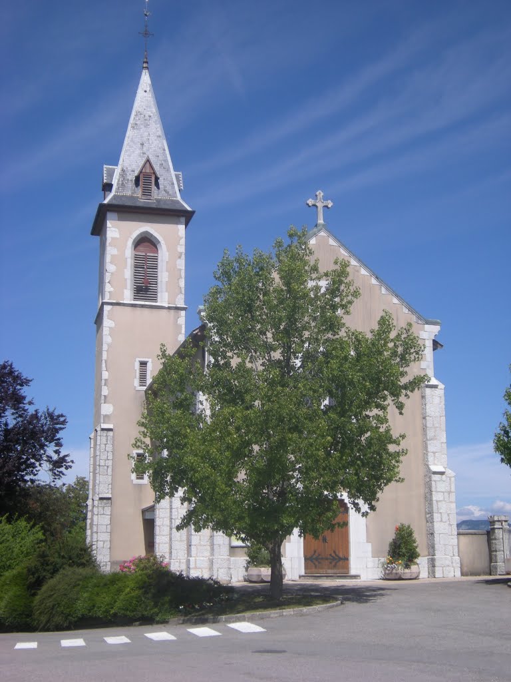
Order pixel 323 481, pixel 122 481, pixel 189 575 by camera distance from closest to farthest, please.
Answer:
pixel 323 481
pixel 189 575
pixel 122 481

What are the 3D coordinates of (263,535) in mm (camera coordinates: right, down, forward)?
(160, 4063, 16594)

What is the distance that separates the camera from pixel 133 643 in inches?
527

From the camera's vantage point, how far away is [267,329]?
1803cm

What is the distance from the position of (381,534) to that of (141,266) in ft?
52.1

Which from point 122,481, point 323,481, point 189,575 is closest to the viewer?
point 323,481

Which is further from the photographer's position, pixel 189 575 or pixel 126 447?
pixel 126 447

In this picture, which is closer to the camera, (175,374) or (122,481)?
(175,374)

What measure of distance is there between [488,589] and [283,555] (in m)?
6.38

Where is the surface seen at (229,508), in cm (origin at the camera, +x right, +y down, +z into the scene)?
(-50, 330, 1560)

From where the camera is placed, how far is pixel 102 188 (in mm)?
35500

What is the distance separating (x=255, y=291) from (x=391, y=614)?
7.54 metres

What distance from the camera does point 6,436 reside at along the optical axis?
28031 millimetres

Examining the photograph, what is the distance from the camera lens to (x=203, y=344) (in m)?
20.0

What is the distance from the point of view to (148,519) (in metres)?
29.9

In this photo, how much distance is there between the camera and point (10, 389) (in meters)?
29.0

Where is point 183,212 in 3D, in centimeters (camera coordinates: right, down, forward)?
(-312, -554, 3425)

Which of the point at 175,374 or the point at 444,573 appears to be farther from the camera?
the point at 444,573

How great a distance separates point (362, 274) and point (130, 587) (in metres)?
12.6

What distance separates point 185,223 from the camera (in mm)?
34594

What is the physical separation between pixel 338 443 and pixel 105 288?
18.2m

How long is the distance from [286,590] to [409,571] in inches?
197

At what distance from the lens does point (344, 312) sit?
18141mm
